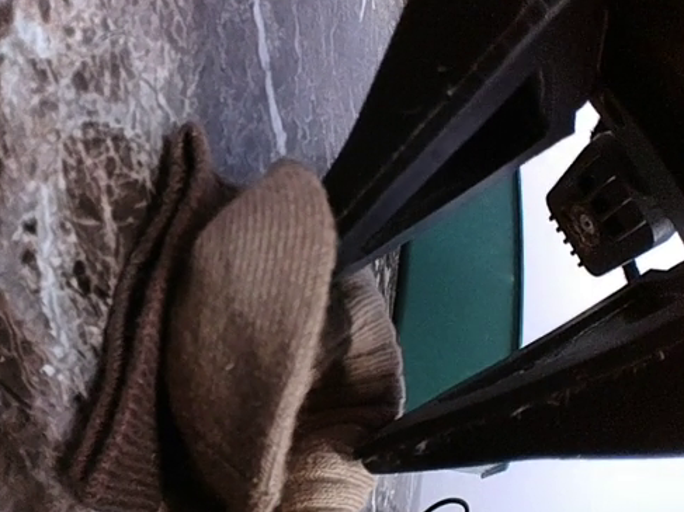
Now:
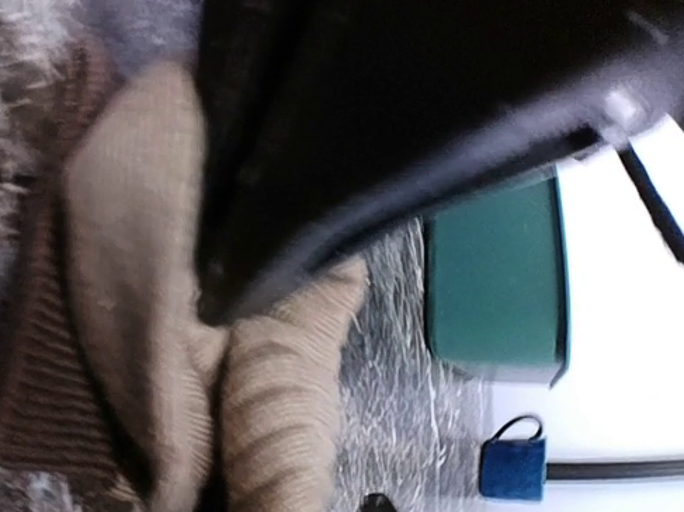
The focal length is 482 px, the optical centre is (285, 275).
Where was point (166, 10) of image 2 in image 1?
[240, 129]
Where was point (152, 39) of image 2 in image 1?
[226, 159]
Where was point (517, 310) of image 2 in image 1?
hidden
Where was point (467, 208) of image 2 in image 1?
[432, 309]
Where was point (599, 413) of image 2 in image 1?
[523, 501]
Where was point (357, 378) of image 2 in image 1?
hidden
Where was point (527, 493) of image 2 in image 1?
out of view
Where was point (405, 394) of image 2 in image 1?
hidden
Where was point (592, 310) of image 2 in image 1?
hidden
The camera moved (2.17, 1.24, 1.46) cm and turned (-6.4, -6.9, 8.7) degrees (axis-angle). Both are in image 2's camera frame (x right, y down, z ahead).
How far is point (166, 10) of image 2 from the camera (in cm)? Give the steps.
Match in image 1: (240, 129)
Lens distortion: too large to triangulate
Estimated depth ≈ 9.1 cm
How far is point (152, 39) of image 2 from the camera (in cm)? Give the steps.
Match in image 1: (226, 159)
Lens distortion: too large to triangulate
Estimated depth ≈ 8.8 cm
